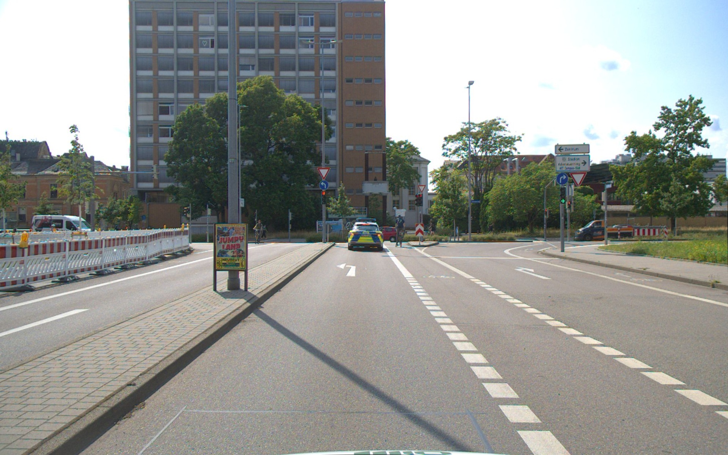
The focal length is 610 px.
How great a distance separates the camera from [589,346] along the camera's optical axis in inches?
315

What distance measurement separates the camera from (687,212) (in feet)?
226

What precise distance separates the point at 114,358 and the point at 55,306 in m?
6.17

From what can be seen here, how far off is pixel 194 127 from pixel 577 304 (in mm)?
69160

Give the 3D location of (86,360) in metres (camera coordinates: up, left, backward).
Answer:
(-1.30, 2.83, -6.12)

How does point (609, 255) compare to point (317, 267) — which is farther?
point (609, 255)

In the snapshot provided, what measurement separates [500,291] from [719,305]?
4411 millimetres

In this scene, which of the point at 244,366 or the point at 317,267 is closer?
the point at 244,366

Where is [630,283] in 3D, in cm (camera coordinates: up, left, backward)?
(-154, -699, -1643)

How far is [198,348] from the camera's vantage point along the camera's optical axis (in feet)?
22.6

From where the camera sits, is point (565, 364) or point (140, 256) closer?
point (565, 364)

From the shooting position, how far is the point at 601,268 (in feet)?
71.4

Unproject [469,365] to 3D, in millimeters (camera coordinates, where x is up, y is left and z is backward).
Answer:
(-1478, -1092, -6704)

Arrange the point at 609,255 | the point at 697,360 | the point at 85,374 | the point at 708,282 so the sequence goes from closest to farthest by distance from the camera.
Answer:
the point at 85,374
the point at 697,360
the point at 708,282
the point at 609,255

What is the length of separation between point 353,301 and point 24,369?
22.4 feet

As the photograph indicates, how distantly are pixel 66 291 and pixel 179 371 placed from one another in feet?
31.3

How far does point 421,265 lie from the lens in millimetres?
21859

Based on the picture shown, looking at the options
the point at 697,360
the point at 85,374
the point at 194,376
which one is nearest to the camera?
the point at 85,374

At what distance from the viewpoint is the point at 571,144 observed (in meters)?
30.9

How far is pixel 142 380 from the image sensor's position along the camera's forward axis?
17.9ft

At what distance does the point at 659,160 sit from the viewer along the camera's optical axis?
71.2 m

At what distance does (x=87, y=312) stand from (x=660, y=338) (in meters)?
9.09

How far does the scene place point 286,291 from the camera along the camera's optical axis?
527 inches
